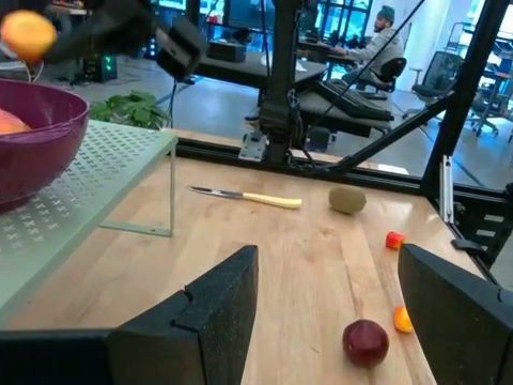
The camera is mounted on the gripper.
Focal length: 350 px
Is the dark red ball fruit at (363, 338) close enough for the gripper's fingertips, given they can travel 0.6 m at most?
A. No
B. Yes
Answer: B
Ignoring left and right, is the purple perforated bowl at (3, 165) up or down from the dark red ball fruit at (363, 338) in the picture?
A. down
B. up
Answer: B
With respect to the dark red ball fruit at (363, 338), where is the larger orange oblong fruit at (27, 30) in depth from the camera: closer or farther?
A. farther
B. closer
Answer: B
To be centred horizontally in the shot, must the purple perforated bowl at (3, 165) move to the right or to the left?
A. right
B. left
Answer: A
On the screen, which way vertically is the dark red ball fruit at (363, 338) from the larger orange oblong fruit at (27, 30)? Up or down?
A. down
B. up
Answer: A
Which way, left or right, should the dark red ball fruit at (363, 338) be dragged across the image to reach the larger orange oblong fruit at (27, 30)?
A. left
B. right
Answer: A
